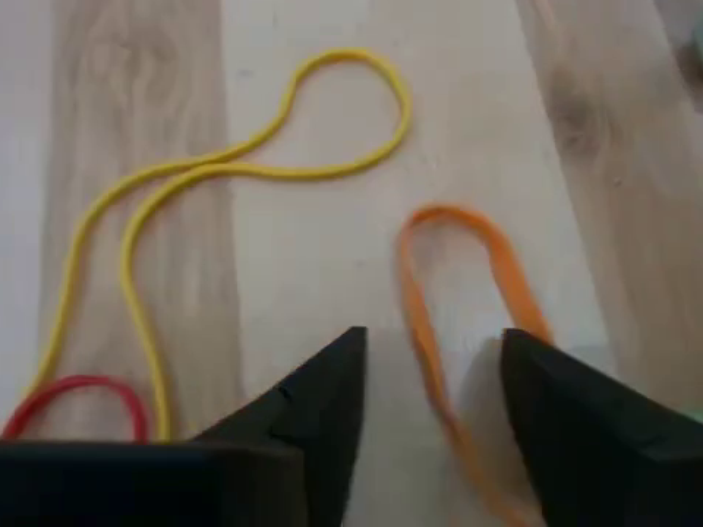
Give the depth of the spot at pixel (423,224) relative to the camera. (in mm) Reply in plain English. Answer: In this image, the depth of the spot at pixel (423,224) is roughly 117 mm.
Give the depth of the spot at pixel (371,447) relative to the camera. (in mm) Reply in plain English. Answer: In this image, the depth of the spot at pixel (371,447) is roughly 104 mm.
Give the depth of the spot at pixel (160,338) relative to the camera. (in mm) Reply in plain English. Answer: In this image, the depth of the spot at pixel (160,338) is roughly 113 mm.
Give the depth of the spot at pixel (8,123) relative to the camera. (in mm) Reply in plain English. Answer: In this image, the depth of the spot at pixel (8,123) is roughly 130 mm.
